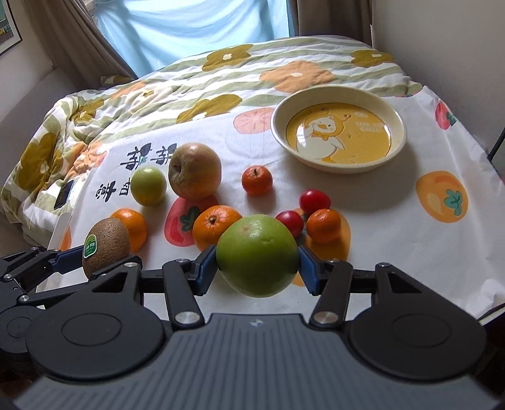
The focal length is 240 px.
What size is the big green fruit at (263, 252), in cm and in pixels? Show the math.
Real size ≈ 4.4 cm
Opposite edges: (223, 277), (292, 236)
Size in the image = √((292 - 223)² + (277 - 236)²) = 80 px
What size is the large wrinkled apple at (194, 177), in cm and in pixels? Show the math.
Real size ≈ 7.1 cm
Opposite edges: (194, 142), (194, 200)
Size in the image = 200 - 142 = 58 px
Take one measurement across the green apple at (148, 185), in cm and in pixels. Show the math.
Real size ≈ 5.5 cm
Opposite edges: (148, 166), (148, 206)
Size in the image = 206 - 166 = 40 px
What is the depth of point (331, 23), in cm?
115.7
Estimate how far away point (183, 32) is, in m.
1.296
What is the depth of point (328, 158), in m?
0.307
